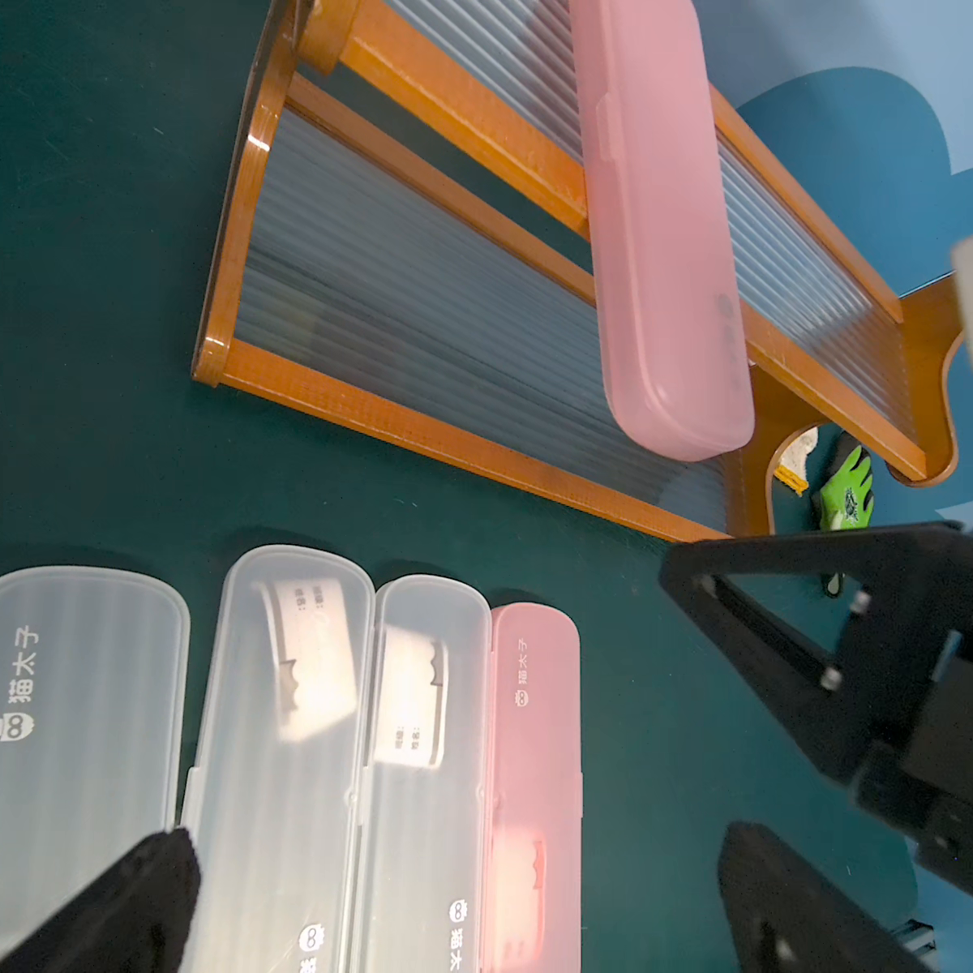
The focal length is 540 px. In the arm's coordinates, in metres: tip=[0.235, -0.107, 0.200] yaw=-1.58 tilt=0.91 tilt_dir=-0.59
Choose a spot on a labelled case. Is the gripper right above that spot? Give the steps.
Labelled case: pixel (278, 755)
Where the gripper would land: (228, 729)
Error right in the image ≈ 0.022 m
Error up in the image ≈ -0.012 m
Image right, in the arm's axes = (cos(yaw), sin(yaw)) = (cos(-1.58), sin(-1.58)) = (-0.009, -1.000)
Image up, in the arm's axes = (-sin(yaw), cos(yaw)) = (1.000, -0.009)
Move = error right · image right + error up · image up = 0.022 · (-0.009, -1.000) + (-0.012) · (1.000, -0.009) = (-0.012, -0.022) m
Target = tip + move = (0.235, -0.107) + (-0.012, -0.022) = (0.223, -0.129) m
Distance to move = √((-0.012)² + (-0.022)²) = 0.025 m
Lined up (within 0.02 m)? 0.025 ≥ 0.02, so no
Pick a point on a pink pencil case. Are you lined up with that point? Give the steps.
Pink pencil case: pixel (673, 332)
Where the gripper would land: (228, 729)
Error right in the image ≈ 0.090 m
Error up in the image ≈ 0.125 m
Image right, in the arm's axes = (cos(yaw), sin(yaw)) = (cos(-1.58), sin(-1.58)) = (-0.009, -1.000)
Image up, in the arm's axes = (-sin(yaw), cos(yaw)) = (1.000, -0.009)
Move = error right · image right + error up · image up = 0.090 · (-0.009, -1.000) + 0.125 · (1.000, -0.009) = (0.124, -0.091) m
Target = tip + move = (0.235, -0.107) + (0.124, -0.091) = (0.359, -0.198) m
Distance to move = √(0.124² + (-0.091)²) = 0.154 m
Lined up (within 0.02 m)? 0.154 ≥ 0.02, so no
